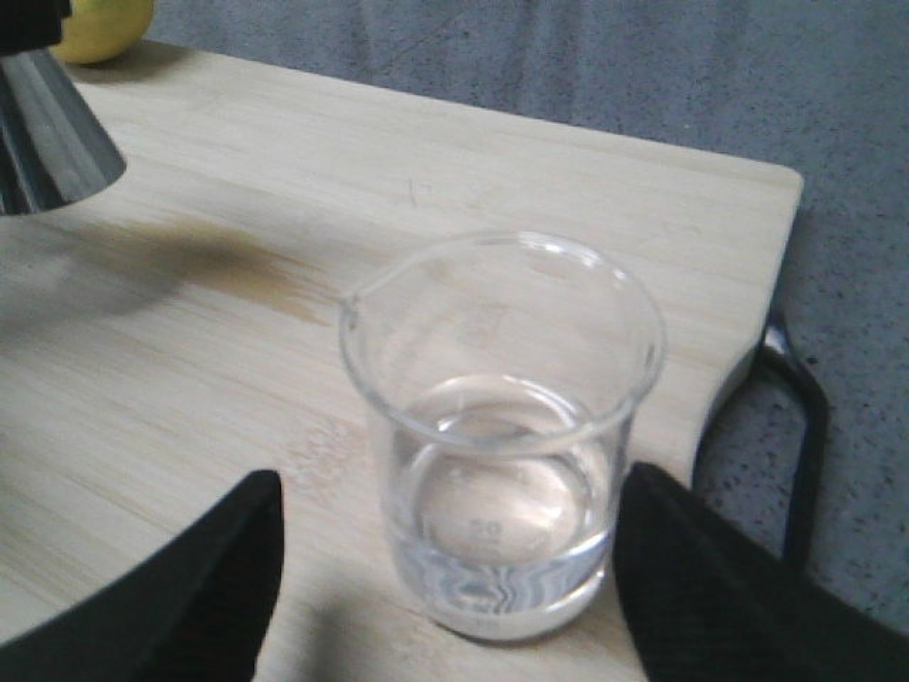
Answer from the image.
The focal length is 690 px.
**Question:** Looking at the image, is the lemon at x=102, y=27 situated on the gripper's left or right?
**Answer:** left

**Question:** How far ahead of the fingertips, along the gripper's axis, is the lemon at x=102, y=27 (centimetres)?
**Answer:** around 24.4 centimeters

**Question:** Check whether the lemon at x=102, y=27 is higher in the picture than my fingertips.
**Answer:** yes

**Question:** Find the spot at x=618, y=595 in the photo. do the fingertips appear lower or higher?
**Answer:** higher

